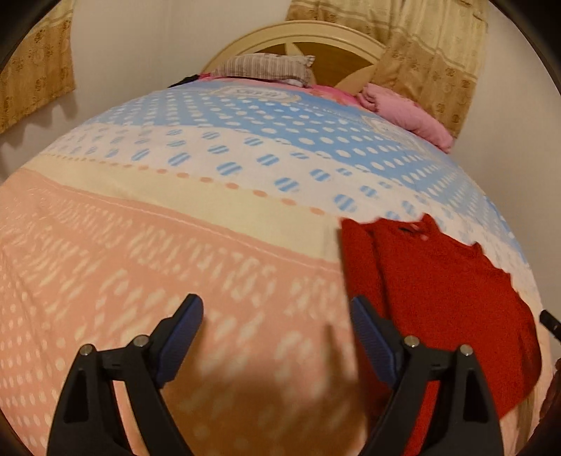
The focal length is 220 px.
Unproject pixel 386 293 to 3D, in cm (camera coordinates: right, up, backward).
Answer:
(8.8, -4.2, -14.6)

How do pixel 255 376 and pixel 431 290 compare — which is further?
pixel 431 290

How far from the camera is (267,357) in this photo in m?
0.123

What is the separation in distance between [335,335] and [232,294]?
3.20 inches

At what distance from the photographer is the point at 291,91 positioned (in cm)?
82.4

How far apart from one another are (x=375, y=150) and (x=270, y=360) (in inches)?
19.40

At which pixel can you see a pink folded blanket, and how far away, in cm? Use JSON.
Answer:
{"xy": [407, 112], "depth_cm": 81.8}

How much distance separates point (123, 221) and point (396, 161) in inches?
20.94

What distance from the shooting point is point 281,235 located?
7.74 inches

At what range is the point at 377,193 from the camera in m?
0.280

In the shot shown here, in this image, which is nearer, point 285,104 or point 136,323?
point 136,323

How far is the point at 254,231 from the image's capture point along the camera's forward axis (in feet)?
0.635

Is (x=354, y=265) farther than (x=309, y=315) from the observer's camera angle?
Yes

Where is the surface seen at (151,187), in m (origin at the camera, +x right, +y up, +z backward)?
(-0.139, 0.059, -0.211)

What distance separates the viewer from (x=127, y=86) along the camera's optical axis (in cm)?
106.1

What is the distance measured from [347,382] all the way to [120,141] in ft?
1.517

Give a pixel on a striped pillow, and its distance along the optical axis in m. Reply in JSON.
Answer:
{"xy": [267, 67], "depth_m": 0.983}

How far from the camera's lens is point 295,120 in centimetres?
46.8

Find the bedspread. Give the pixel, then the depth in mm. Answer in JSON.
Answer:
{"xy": [175, 228], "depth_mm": 179}

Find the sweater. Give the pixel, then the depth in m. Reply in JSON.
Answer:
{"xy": [449, 298], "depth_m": 0.165}

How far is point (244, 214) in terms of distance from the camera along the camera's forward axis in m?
0.206
